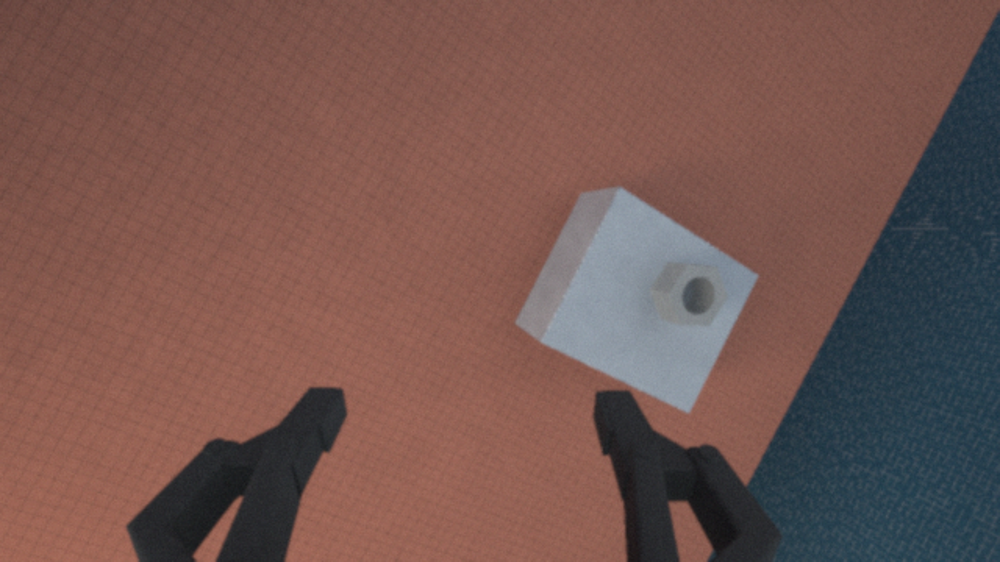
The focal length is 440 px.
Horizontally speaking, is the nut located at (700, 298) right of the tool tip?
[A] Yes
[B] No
A
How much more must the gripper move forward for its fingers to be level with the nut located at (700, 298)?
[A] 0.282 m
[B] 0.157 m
B
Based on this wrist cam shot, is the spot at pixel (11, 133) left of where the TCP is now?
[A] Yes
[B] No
A
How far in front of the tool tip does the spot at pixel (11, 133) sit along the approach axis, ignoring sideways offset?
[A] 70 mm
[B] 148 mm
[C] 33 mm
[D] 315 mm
B
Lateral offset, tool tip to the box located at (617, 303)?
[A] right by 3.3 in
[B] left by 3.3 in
A
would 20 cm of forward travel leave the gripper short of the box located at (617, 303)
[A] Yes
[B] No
B
